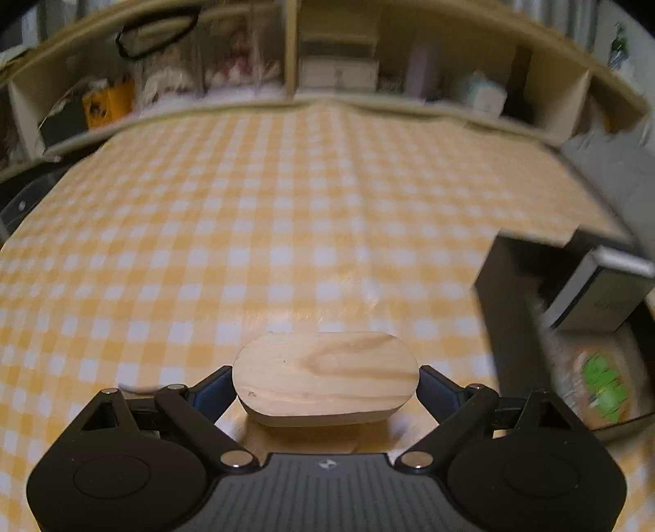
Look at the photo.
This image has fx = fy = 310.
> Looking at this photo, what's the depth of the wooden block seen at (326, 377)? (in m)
It's about 0.126 m away.
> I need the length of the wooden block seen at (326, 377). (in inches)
I'd say 3.1 in.
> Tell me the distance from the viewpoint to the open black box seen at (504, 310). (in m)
That's 0.203 m.
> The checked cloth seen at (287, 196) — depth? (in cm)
Maybe 31.6 cm.
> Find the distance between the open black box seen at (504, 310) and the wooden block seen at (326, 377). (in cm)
Around 15.6 cm, point to point.
